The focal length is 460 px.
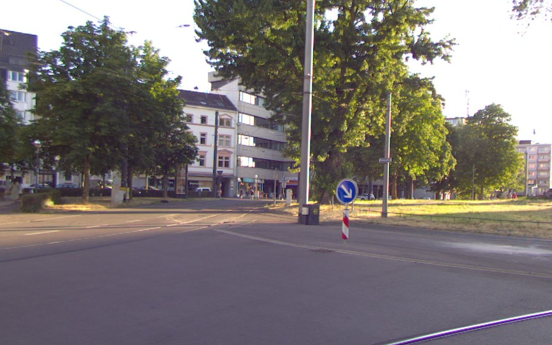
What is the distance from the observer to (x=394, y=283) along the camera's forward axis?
7.43m

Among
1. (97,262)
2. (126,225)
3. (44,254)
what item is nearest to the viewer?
(97,262)

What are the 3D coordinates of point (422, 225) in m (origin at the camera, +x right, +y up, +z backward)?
(6.82, -2.40, -21.26)

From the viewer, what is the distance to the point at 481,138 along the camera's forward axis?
76.4 meters

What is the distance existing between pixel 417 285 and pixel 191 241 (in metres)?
6.43

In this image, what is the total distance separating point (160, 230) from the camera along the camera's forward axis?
15.0 meters

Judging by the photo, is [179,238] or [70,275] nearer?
[70,275]

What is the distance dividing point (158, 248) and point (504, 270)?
7.38m

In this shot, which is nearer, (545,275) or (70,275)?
(70,275)

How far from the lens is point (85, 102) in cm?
2678

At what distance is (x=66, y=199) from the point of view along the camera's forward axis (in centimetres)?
3312

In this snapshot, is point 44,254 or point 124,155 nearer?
point 44,254

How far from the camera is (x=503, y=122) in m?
75.8

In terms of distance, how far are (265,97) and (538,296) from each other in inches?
1192

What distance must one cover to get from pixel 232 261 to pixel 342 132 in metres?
25.0

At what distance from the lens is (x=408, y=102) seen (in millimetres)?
47583

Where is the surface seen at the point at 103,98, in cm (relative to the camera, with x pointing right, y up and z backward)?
(-1152, 474, -3068)

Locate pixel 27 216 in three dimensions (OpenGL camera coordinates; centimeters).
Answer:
(-1091, -186, -1997)

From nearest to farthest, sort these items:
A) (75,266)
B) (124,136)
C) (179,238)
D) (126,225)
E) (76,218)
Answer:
1. (75,266)
2. (179,238)
3. (126,225)
4. (76,218)
5. (124,136)

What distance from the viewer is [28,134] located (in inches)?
1063

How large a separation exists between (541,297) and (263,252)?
5.47 m

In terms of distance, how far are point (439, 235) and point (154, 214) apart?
548 inches

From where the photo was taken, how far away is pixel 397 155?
52056 millimetres
